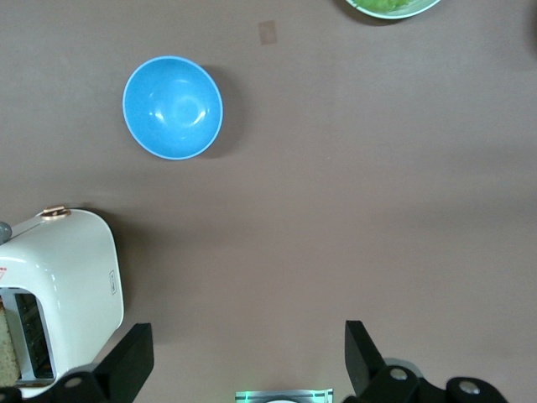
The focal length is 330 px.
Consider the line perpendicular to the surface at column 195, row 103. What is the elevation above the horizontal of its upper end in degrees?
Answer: 86°
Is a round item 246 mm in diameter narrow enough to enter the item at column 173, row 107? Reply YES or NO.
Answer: NO
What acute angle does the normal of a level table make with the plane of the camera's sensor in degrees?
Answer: 74°
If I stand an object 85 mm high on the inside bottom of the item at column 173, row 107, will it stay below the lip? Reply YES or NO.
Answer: NO
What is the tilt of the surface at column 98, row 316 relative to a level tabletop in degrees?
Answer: 88°
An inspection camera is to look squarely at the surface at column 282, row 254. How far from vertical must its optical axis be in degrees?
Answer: 0°
